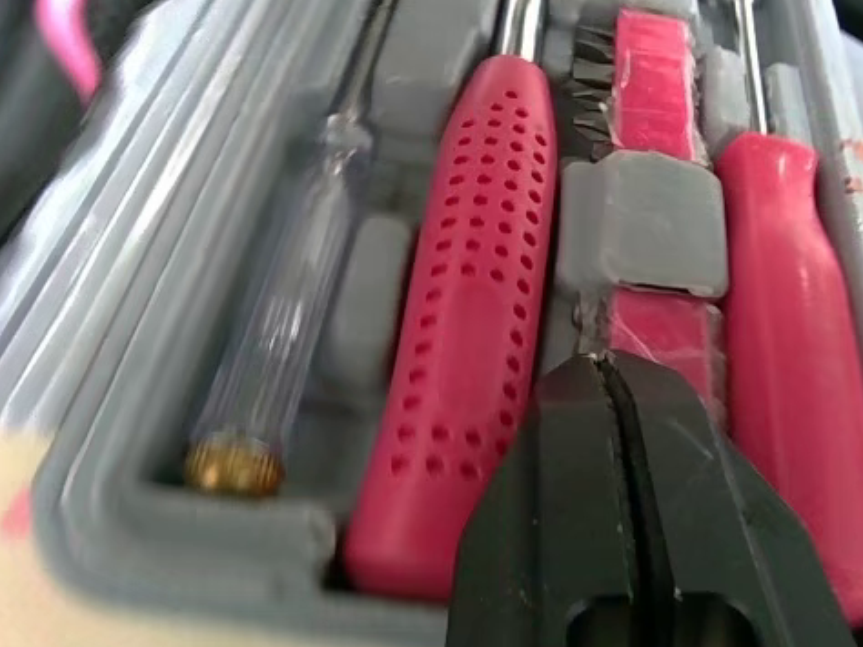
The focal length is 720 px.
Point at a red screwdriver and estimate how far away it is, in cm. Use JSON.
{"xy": [461, 383], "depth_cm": 9.8}
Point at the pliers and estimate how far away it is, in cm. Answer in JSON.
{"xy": [643, 593], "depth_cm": 5.9}
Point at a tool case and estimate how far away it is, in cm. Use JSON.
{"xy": [97, 343], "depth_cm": 8.8}
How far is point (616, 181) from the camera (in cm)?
12.2
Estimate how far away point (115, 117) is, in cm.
10.8
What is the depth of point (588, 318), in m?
0.11
